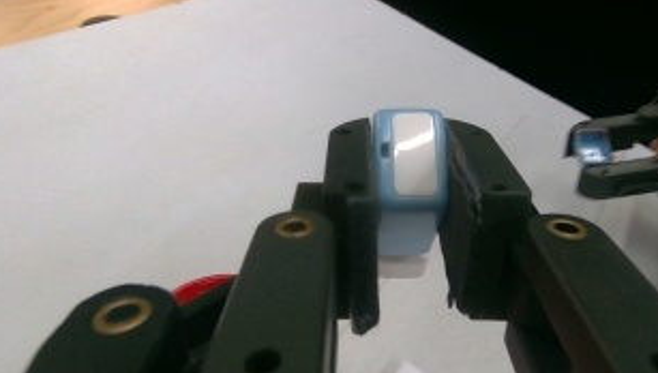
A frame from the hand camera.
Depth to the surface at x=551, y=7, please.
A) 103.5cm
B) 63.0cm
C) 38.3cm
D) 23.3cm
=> B)
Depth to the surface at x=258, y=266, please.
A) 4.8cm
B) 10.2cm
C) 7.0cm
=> C)
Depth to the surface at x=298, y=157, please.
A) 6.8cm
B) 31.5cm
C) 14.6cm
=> B)
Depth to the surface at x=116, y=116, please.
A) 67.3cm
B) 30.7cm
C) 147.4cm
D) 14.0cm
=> B)
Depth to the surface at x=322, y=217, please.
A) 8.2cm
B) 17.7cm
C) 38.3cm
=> A)
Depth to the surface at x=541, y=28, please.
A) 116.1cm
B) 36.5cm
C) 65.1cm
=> C)
